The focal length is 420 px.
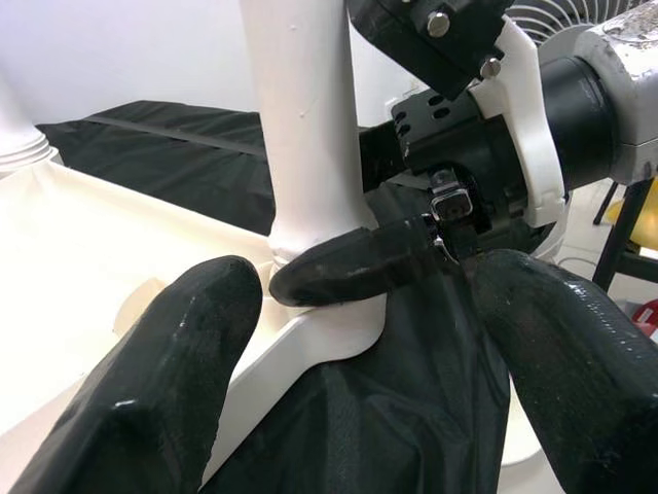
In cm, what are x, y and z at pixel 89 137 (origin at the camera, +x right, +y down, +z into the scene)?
(-24.8, -11.0, 41.8)

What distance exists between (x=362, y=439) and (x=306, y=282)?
6.1 cm

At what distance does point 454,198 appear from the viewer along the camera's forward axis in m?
0.130

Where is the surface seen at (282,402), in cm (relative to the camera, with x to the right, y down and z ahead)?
(-2.0, 6.3, 16.5)

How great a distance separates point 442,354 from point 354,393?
4.2cm

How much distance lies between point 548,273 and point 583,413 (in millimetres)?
25

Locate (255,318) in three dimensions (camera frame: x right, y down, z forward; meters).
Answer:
(-0.018, 0.017, 0.098)

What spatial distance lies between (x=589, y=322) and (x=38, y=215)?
0.309 metres

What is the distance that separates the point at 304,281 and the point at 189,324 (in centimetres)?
8.6

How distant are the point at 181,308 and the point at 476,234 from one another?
101 millimetres

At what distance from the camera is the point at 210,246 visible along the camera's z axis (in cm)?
21.3

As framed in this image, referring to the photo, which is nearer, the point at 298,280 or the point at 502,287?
the point at 502,287

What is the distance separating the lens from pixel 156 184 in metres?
0.320

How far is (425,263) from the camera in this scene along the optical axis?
0.137 m

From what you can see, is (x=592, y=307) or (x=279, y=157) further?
(x=279, y=157)

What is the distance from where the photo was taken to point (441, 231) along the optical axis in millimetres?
137

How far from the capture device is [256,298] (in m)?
0.098

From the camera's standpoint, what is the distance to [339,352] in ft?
0.577

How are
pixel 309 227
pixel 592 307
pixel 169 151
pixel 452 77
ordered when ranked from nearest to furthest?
pixel 592 307, pixel 452 77, pixel 309 227, pixel 169 151

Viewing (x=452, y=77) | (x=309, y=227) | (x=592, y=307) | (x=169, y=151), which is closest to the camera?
(x=592, y=307)

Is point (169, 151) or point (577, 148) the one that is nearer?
point (577, 148)

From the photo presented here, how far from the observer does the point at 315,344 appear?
0.168 m

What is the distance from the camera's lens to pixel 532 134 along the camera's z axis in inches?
4.94
